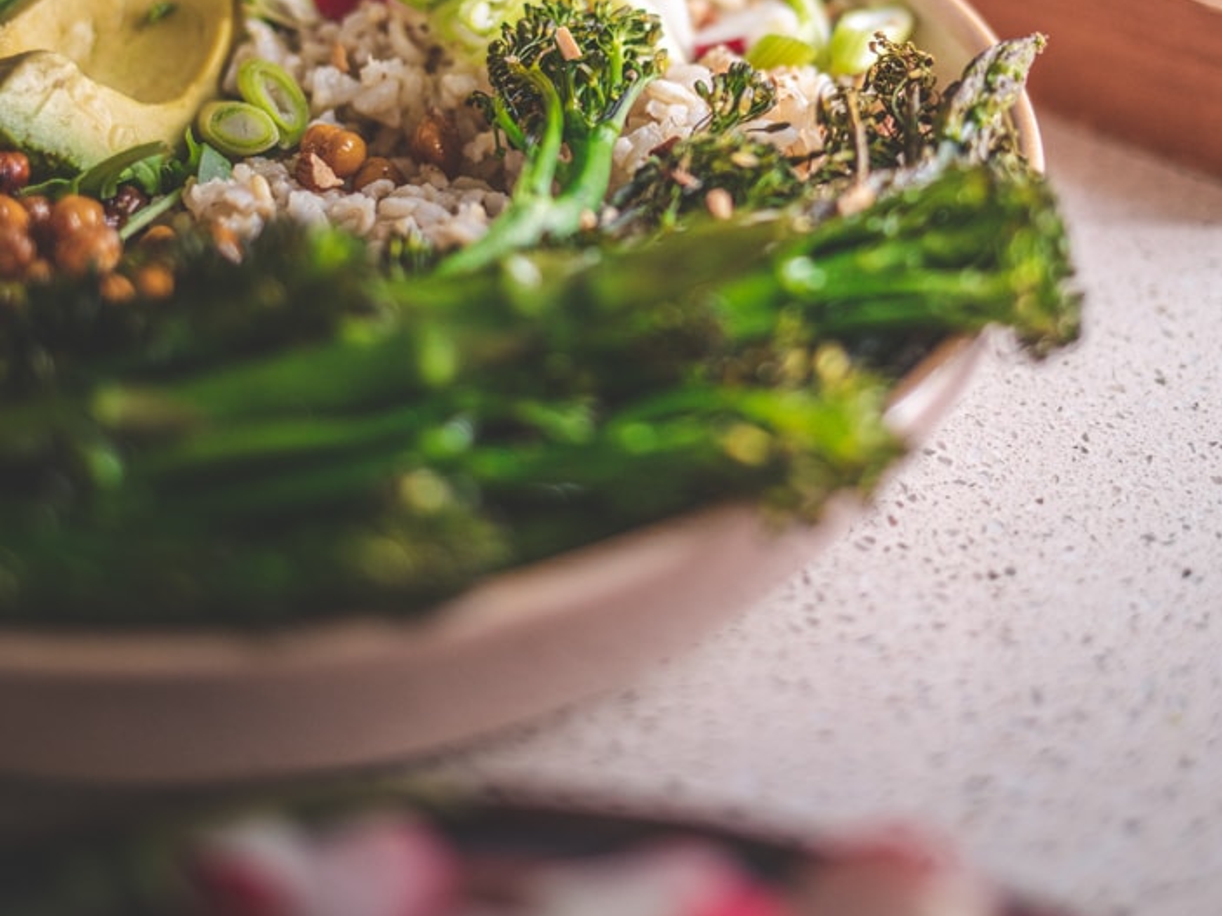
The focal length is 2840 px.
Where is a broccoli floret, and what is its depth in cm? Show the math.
Position in the image: (562, 113)
Endpoints: (513, 251), (604, 0)
Span in the image = sqrt((604 - 513)**2 + (251 - 0)**2) = 267 px
Actual span ~ 4.7 cm
Distance from the camera = focal length * actual span / span in the image = 2840 * 4.7 / 267 = 50.0 cm
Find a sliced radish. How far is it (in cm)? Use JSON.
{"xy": [379, 904], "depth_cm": 36.7}
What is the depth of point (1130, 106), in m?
0.58
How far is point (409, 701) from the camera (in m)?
0.40
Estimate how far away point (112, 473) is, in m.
0.40
